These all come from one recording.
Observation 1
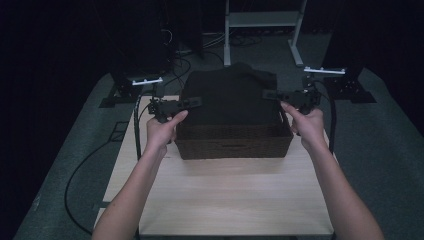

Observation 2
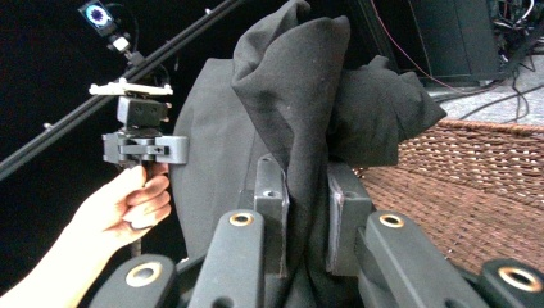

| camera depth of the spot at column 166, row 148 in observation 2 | 25 cm |
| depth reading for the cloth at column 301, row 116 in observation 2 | 8 cm |
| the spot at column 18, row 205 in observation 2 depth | 95 cm |
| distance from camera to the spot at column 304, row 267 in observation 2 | 9 cm |
